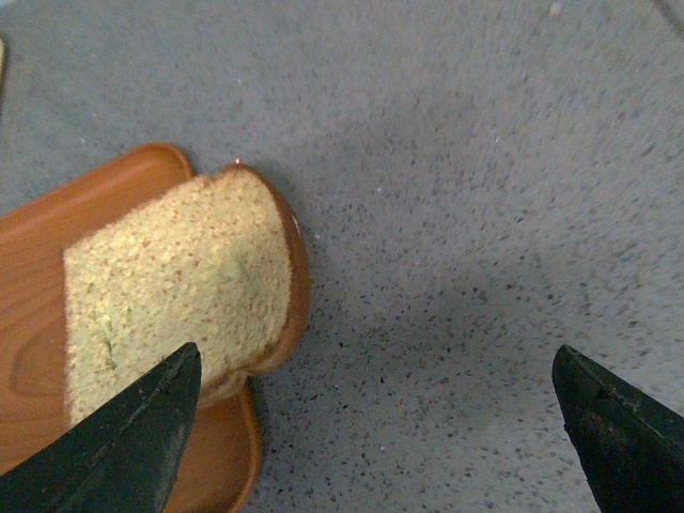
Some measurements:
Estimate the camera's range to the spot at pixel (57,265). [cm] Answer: 27.2cm
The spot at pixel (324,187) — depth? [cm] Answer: 24.3cm
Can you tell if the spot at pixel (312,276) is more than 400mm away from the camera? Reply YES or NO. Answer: NO
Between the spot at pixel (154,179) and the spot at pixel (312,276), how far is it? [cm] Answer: 13.3cm
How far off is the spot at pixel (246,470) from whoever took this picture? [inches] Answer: 7.8in
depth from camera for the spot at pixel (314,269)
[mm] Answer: 228mm
